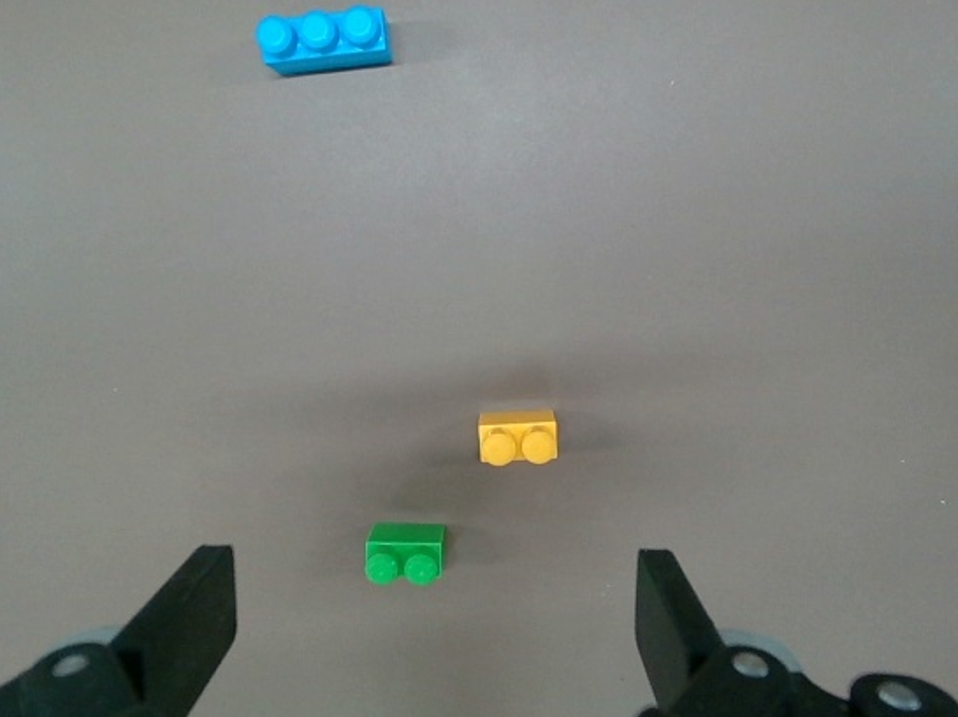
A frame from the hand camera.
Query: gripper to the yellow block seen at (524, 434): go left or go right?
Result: Right, judging by the image.
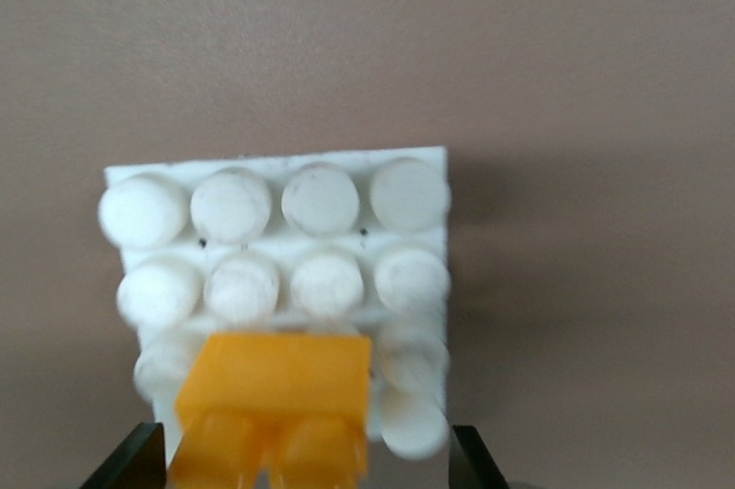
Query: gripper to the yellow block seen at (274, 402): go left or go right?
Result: Left, judging by the image.
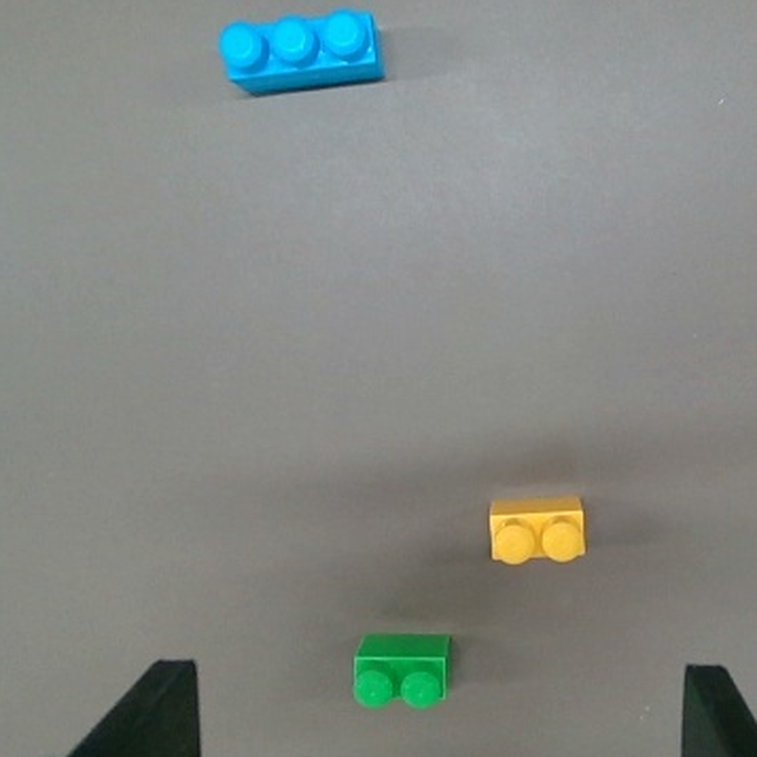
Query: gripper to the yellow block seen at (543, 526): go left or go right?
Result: Right, judging by the image.
